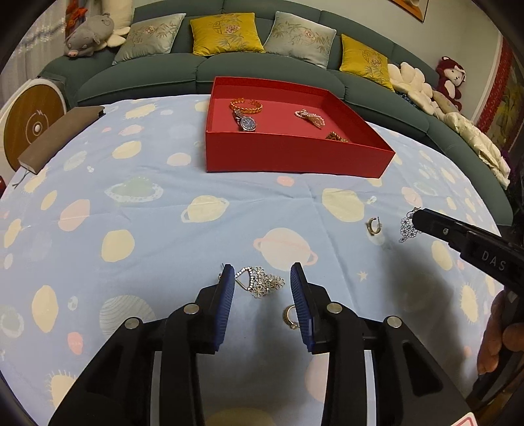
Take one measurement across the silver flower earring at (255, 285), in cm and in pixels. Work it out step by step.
Physical size ≈ 2.1 cm
Edge pixels: (251, 294), (264, 270)
Size in the image = √((264 - 251)² + (294 - 270)²) = 27 px
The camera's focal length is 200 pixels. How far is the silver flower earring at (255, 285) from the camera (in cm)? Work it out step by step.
Depth = focal length × physical size / size in the image = 200 × 2.1 / 27 = 15.6 cm
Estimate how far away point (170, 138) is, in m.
0.242
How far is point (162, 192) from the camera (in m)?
0.182
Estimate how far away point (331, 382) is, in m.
0.043
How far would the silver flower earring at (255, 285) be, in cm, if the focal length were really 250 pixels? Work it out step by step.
Depth = focal length × physical size / size in the image = 250 × 2.1 / 27 = 19.4 cm
